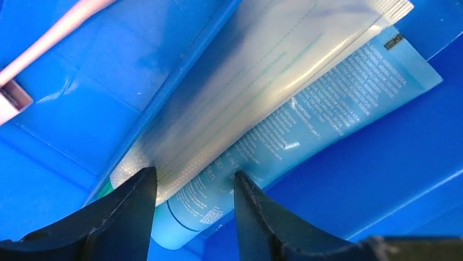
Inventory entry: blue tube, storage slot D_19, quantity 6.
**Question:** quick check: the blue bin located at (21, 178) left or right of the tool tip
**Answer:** Left

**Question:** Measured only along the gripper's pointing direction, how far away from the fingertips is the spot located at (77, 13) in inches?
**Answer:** 1.6 in

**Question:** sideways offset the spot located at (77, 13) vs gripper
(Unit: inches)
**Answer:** Left: 1.9 in

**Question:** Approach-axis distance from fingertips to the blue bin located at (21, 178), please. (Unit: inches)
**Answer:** 0.2 in

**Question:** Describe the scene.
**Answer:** Two black gripper fingers reach into a blue container with a raised divider. A light blue tube with small print lies beside a long, clear plastic packet. On the other side of the divider, part of a pink, stick-like object is visible.

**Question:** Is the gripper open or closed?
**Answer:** The gripper is open, with a gap between its two fingers.

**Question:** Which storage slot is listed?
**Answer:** The listed storage slot is D_19.

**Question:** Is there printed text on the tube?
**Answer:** Yes, small pale text.

